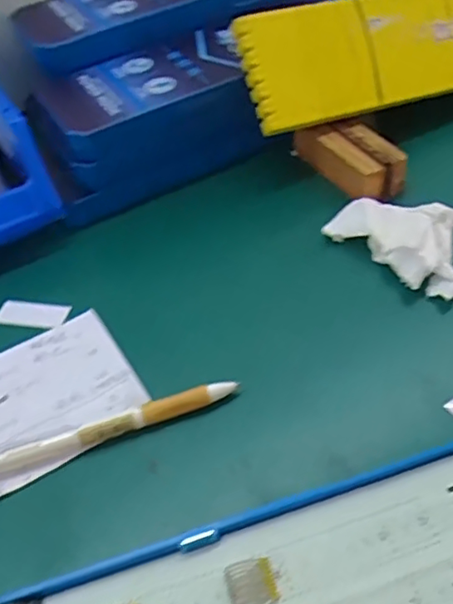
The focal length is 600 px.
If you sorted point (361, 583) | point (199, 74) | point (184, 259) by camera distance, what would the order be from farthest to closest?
point (184, 259) > point (199, 74) > point (361, 583)

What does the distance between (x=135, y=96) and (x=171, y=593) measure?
1.097 feet

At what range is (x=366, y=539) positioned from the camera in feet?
0.871

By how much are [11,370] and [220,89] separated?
0.782ft

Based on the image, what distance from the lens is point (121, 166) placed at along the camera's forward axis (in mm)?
433

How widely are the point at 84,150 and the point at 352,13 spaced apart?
0.228 metres

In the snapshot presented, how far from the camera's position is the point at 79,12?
0.497m

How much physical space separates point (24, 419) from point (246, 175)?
0.241 metres

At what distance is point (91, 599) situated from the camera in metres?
0.258

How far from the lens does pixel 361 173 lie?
16.64 inches

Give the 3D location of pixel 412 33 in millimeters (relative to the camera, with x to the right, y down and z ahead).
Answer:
(145, -208, 467)

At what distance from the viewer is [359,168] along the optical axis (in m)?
0.424

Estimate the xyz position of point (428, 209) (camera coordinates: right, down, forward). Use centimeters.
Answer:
(13.7, -6.3, 40.0)

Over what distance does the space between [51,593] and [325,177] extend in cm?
33.9

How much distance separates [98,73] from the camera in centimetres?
47.2

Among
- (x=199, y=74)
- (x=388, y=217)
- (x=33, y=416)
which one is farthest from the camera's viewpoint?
(x=199, y=74)

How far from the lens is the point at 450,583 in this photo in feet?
0.812

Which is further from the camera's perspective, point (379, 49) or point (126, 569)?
point (379, 49)

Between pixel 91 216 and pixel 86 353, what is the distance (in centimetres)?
12.7

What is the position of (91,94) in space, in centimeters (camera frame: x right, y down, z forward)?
(-9.8, -15.1, 44.8)

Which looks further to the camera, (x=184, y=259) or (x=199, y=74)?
(x=184, y=259)

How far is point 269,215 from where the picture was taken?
1.558 ft

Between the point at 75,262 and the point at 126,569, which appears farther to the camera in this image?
the point at 75,262
